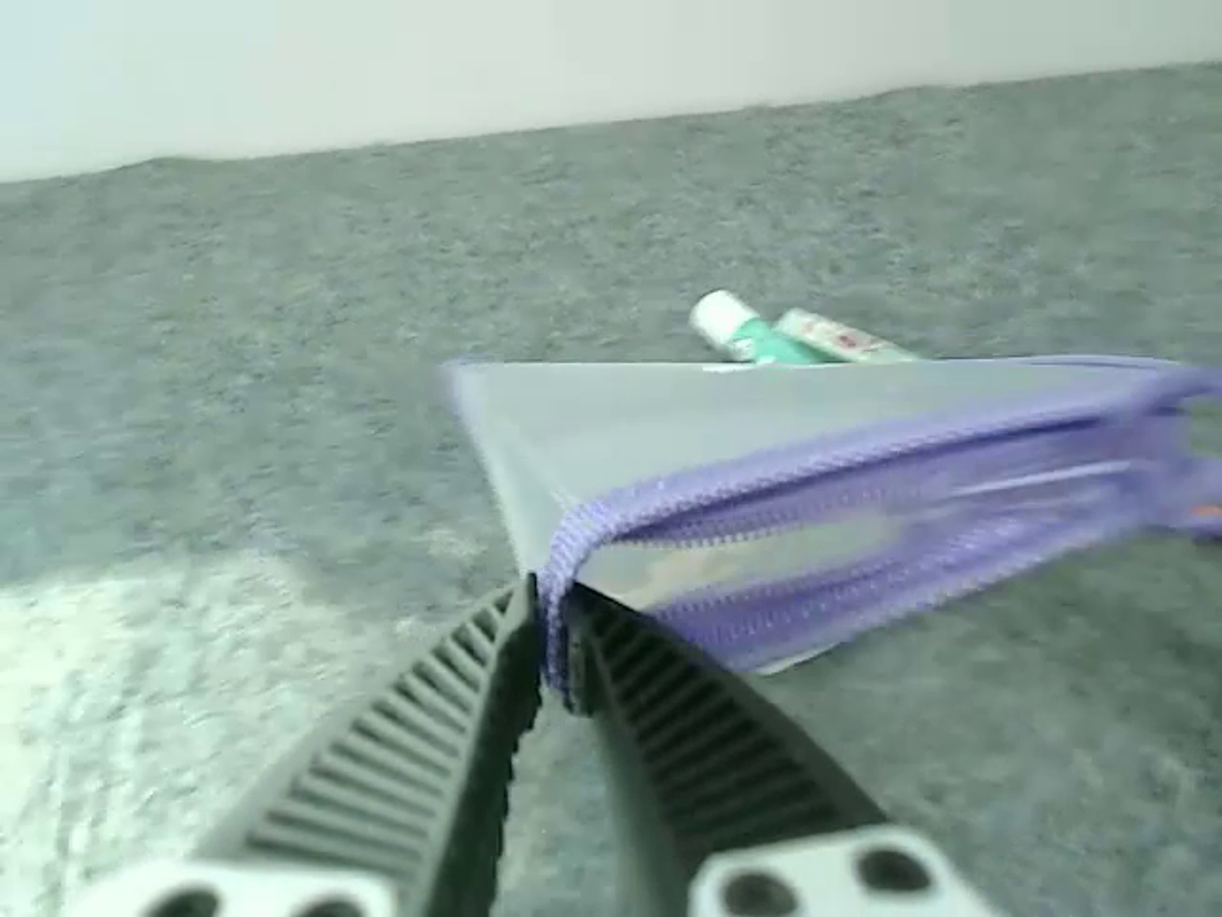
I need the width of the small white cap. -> The small white cap: about 2.0 centimeters.
